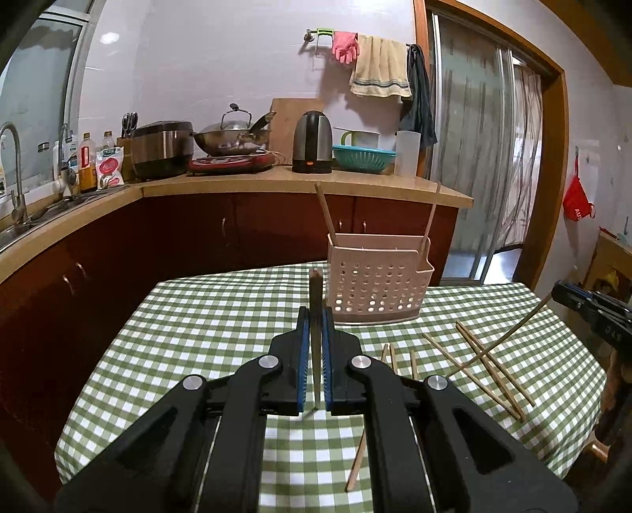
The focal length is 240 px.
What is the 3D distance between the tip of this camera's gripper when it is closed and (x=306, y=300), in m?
0.343

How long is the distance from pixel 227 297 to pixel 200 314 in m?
0.070

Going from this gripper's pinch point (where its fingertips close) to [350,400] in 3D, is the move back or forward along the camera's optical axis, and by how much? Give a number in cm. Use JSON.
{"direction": "back", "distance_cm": 7.0}

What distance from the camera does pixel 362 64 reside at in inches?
34.85

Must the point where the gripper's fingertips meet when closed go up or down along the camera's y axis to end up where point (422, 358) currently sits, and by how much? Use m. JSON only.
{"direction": "down", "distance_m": 0.129}

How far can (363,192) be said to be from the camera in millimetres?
673

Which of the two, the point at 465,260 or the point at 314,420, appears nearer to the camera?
the point at 314,420

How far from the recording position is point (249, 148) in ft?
2.742

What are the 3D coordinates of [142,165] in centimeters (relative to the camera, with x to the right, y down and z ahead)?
(-66.0, -34.2, 71.0)

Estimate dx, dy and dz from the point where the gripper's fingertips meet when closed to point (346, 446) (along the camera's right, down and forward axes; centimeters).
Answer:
(3.5, 17.9, 7.7)

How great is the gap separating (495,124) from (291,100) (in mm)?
1464

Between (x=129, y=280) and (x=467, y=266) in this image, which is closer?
(x=129, y=280)

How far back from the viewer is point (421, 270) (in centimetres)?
41.7

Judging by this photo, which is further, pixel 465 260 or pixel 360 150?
pixel 465 260

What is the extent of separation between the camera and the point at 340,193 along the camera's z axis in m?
0.675

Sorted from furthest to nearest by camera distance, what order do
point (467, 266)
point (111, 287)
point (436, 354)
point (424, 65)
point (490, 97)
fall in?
point (467, 266) > point (490, 97) > point (424, 65) > point (111, 287) > point (436, 354)

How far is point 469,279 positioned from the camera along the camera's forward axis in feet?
5.465

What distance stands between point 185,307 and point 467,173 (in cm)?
180.3

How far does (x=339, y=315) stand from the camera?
0.404 metres

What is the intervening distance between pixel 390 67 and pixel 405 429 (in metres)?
1.300

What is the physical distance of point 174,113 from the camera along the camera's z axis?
1.022m

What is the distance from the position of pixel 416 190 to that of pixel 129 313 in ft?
3.273

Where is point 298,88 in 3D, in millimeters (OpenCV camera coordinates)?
(-87, -829, 1013)

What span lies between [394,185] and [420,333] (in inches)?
18.90

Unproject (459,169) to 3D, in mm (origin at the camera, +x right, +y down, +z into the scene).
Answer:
(1006, -599, 1415)

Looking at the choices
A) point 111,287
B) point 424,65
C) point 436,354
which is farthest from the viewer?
point 424,65

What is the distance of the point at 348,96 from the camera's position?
3.381 ft
